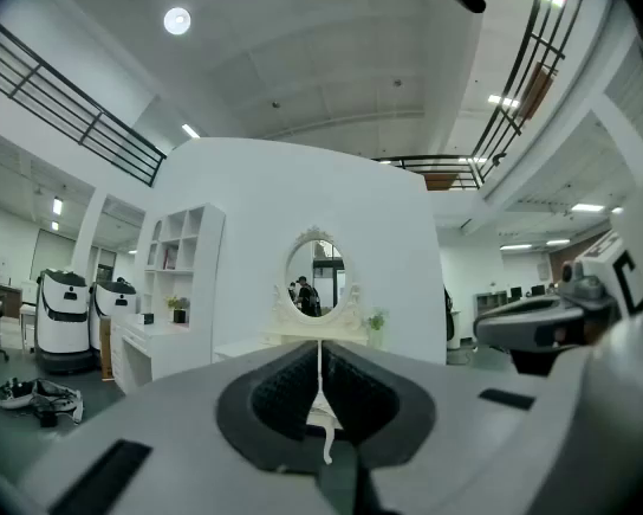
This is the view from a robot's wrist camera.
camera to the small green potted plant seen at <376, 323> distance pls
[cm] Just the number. 102.7
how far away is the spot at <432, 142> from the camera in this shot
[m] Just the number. 4.284
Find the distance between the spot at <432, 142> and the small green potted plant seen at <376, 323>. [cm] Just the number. 587.0
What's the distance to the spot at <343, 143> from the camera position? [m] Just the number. 5.118
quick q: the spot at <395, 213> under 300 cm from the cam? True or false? True.
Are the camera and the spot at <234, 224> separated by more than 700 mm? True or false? True.
